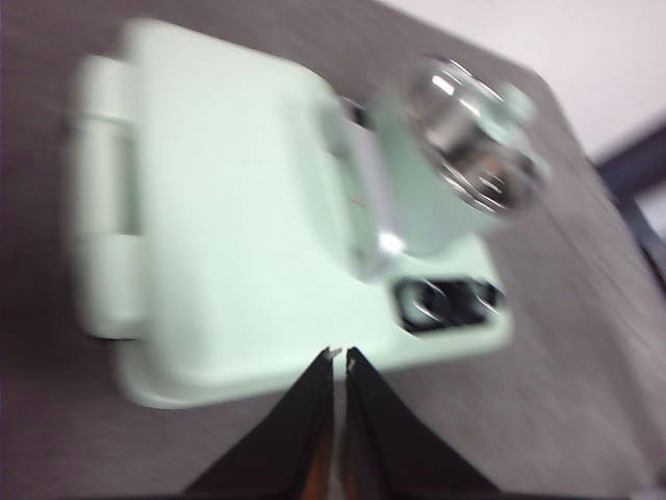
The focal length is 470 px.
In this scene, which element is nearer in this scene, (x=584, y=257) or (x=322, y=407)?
(x=322, y=407)

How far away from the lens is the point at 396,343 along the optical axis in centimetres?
35.9

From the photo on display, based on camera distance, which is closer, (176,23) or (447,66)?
(447,66)

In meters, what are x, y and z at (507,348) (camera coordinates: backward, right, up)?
(-0.533, 0.187, -0.110)

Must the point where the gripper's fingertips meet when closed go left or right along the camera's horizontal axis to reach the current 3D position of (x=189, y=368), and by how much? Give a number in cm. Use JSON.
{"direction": "left", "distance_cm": 7.6}

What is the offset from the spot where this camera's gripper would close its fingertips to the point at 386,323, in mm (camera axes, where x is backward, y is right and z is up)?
(-198, 30, -20)

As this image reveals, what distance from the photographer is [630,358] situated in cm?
68.9

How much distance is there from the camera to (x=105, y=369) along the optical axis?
293 mm

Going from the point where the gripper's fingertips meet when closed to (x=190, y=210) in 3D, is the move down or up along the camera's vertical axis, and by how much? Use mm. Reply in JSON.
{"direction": "up", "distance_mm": 52}

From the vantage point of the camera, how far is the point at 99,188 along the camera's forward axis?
0.867 feet

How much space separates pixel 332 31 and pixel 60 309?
492 millimetres

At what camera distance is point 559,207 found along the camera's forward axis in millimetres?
785

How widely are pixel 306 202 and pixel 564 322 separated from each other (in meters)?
0.46

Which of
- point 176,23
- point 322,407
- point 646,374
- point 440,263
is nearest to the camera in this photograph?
point 322,407

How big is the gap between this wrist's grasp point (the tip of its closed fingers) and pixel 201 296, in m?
0.15

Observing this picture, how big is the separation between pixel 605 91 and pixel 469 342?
102.1cm

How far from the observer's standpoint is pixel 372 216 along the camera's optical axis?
1.015 feet

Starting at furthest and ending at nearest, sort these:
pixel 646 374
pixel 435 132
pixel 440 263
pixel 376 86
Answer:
pixel 646 374
pixel 376 86
pixel 440 263
pixel 435 132

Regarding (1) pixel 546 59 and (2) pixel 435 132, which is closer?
(2) pixel 435 132

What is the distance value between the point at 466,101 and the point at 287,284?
22.4cm

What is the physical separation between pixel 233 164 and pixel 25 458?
0.20 m

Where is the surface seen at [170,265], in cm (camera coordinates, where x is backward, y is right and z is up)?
(-25.0, -9.0, -0.8)

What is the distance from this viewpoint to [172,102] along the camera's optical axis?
0.30 m

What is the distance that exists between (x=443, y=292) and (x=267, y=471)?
35.7 cm

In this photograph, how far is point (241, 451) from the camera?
0.08 metres

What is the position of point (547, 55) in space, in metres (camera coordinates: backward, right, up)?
(-1.007, 0.438, 0.413)

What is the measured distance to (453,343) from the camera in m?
0.40
